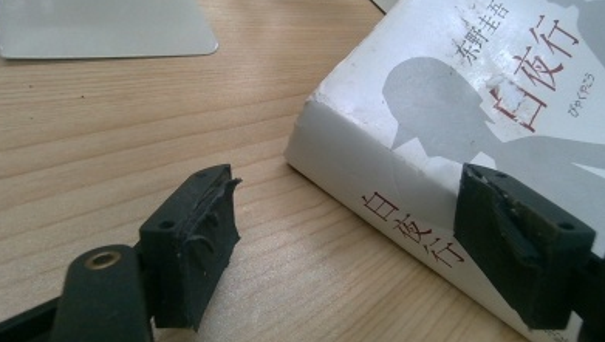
[request] Where along the depth axis is the surface at [218, 34], counting from the camera?
[reply] The depth is 175 millimetres.
[request] nearer the camera? the surface at [206, 44] or the surface at [178, 174]
[reply] The surface at [178, 174] sits closer.
[request] How much distance lies between the surface at [206, 44] and the surface at [218, 34], point to point?
[reply] Just about 12 millimetres.
[request] The surface at [378, 178] — depth?
[reply] It's 110 millimetres away.
[request] Looking from the camera, how much further away is the surface at [280, 248] than the surface at [587, 249]?
[reply] My estimate is 57 millimetres.
[request] From the viewpoint of this shot, is the surface at [212, 234] under 100 millimetres away? Answer yes or no.
[reply] Yes
[request] Give me the direct distance from the surface at [378, 178] to the surface at [280, 248].
[reply] ~41 millimetres
